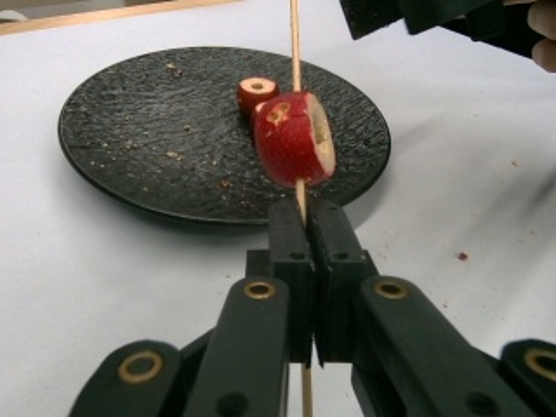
[request] Depth of pixel (301, 103) from the viewer in cm?
[reply] approximately 10.6 centimetres
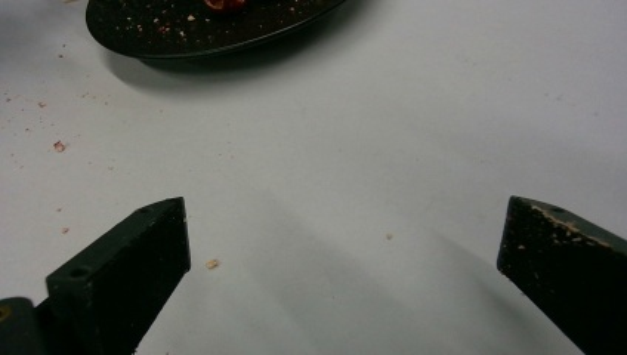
[request] Depth of pixel (18, 139) from the viewer in cm?
[reply] approximately 18.8 centimetres
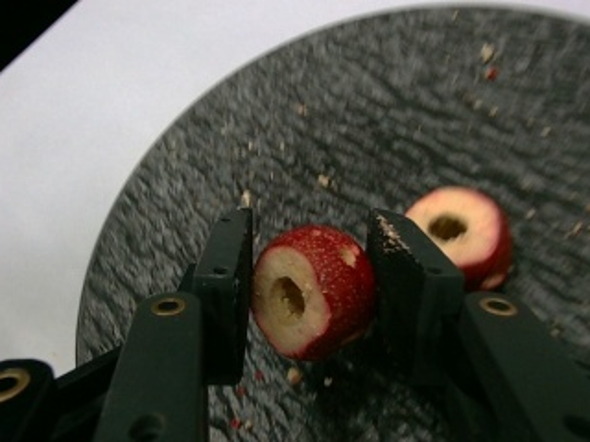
[request] Depth of pixel (364, 343) from the viewer in cm?
[reply] approximately 11.9 centimetres
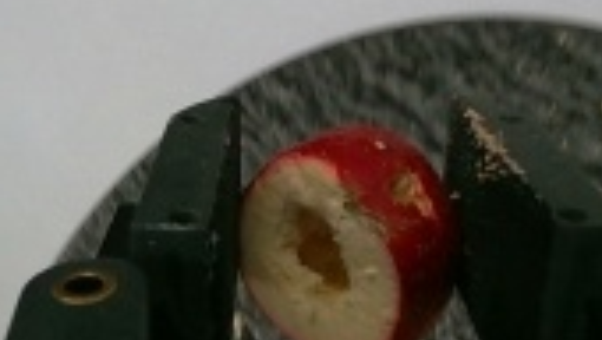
[request] Depth of pixel (51, 242) from the viewer in cm?
[reply] approximately 25.6 centimetres
